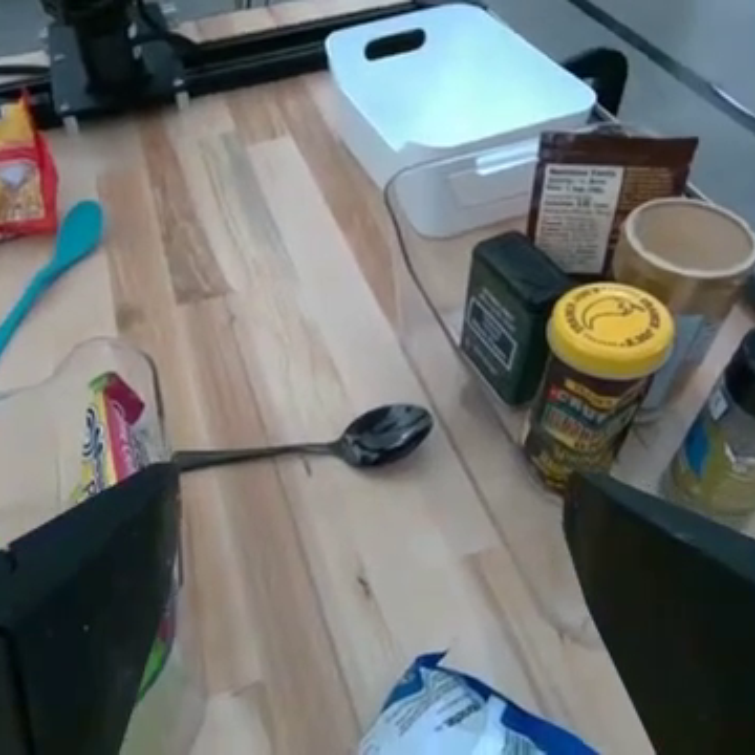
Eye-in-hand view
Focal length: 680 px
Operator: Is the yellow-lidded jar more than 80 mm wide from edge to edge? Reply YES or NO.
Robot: NO
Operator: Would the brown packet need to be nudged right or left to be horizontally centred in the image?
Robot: left
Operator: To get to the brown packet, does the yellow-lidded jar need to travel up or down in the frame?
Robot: up
